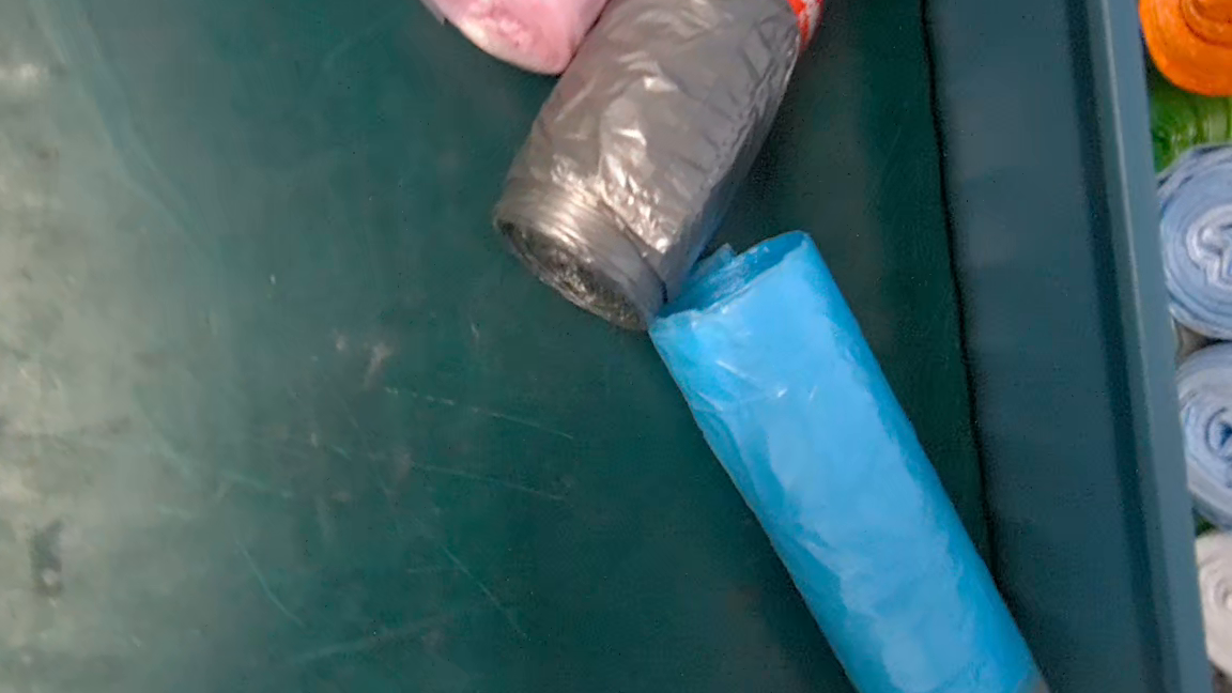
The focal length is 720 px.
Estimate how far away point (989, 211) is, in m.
0.201
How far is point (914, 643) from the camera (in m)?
0.178
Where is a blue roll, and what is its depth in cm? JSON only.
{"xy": [824, 479], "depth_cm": 16.8}
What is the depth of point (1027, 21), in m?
0.178
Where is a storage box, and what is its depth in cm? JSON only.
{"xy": [1025, 235], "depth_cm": 19.0}
